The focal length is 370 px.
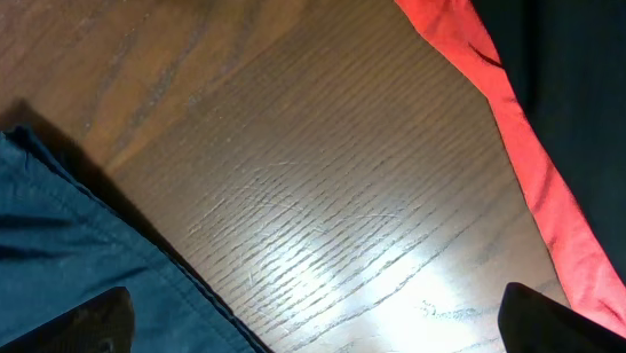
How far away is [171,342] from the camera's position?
0.250m

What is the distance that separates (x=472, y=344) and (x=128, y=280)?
0.762 ft

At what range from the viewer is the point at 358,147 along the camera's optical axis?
20.9 cm

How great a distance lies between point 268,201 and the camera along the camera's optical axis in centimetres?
21.9

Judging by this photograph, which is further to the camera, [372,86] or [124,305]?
[372,86]

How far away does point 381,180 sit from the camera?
0.215 metres

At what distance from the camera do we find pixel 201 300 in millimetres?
239

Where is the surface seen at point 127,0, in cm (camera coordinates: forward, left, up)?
(18.5, 9.3, 8.8)

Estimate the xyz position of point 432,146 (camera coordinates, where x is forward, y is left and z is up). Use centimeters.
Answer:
(20.9, -6.7, 1.7)

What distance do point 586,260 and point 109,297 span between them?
0.266 meters

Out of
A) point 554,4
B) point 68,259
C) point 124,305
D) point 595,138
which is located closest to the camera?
point 124,305

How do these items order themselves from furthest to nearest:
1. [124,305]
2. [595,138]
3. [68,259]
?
1. [68,259]
2. [595,138]
3. [124,305]

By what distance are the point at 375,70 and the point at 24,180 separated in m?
0.209

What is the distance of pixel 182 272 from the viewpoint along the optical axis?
232 millimetres

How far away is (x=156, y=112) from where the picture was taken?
0.203 m

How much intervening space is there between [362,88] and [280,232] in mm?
96

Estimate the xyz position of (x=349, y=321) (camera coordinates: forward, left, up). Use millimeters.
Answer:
(245, -24, -96)

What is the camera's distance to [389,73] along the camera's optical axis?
19.7cm

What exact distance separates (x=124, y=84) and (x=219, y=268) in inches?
4.73

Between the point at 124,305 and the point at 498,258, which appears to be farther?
the point at 498,258

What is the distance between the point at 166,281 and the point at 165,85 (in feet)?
0.399

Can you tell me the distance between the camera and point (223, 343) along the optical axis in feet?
0.820

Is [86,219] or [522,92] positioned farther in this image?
[86,219]
